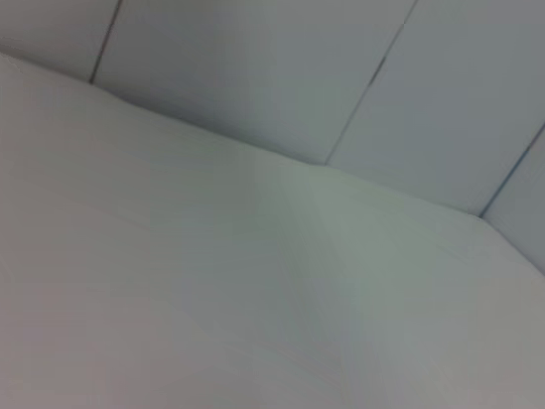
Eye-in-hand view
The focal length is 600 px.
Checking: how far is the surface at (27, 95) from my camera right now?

About 28.0 inches.

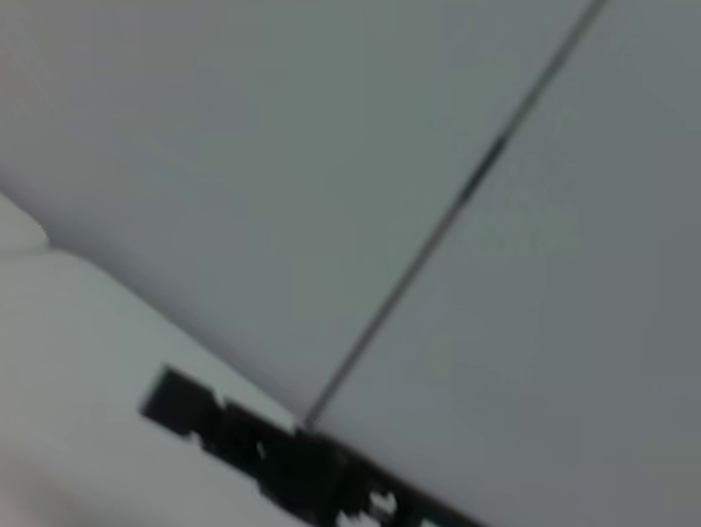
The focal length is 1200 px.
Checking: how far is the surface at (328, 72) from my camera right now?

About 27.6 inches.

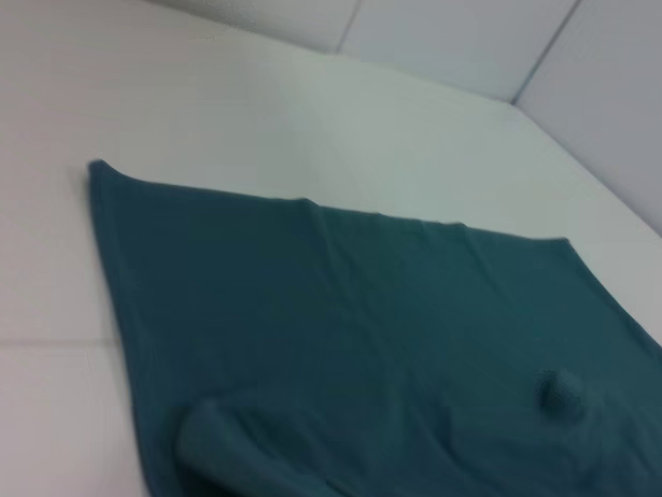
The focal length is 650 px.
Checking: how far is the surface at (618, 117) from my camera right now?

About 40.2 inches.

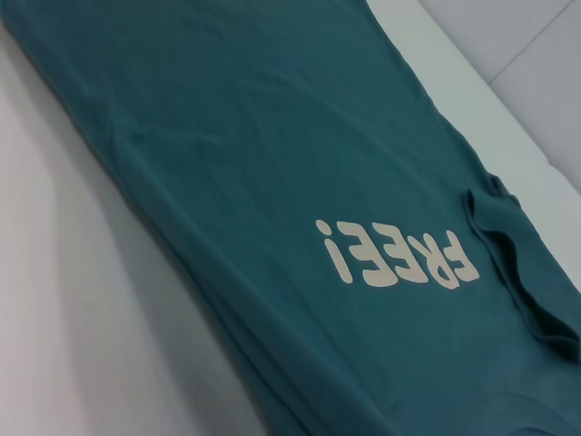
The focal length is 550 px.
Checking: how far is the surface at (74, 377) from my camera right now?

About 8.2 inches.

